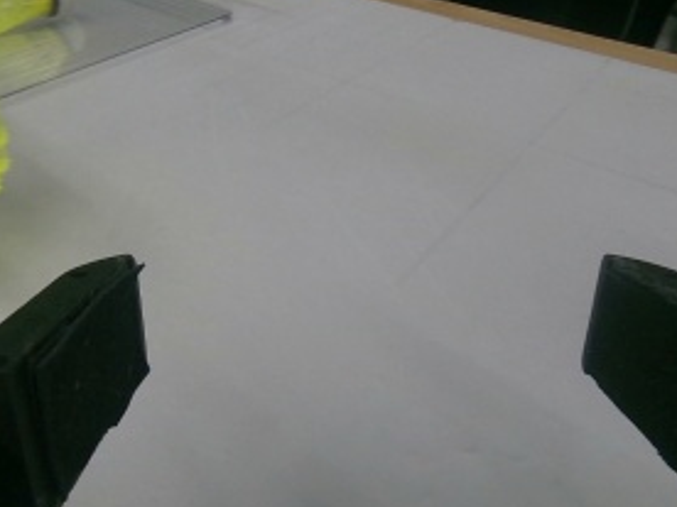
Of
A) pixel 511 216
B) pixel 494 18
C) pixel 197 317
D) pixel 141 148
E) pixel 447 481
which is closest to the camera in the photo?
pixel 447 481

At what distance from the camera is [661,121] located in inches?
12.23

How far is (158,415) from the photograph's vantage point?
157 mm

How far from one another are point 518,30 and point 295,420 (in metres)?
0.405

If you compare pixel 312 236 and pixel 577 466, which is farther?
pixel 312 236

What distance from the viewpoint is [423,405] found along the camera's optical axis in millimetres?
164

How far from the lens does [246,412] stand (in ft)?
0.521

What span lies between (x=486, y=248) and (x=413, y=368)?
71 mm

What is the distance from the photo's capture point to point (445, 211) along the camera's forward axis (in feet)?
0.782

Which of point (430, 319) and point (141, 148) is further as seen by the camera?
point (141, 148)

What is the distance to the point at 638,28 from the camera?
55.20 inches

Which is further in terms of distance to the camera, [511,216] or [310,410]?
[511,216]

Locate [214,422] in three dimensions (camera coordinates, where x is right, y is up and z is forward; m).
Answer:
(-0.037, -0.050, 0.156)

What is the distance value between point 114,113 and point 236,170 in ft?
0.302

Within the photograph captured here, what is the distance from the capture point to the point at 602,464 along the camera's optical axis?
0.153 metres

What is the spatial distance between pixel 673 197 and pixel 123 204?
25.3 cm

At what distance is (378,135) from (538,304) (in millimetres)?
130

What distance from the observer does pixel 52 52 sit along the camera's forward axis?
13.67 inches

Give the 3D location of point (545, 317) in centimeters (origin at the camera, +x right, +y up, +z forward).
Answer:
(7.5, -2.3, 19.4)

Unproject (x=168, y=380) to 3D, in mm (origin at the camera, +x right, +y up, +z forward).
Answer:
(-54, -40, 166)

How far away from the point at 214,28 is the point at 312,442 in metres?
0.337

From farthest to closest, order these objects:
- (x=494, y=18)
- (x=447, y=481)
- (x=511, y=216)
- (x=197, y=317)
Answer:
1. (x=494, y=18)
2. (x=511, y=216)
3. (x=197, y=317)
4. (x=447, y=481)

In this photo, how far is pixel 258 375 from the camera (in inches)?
6.65
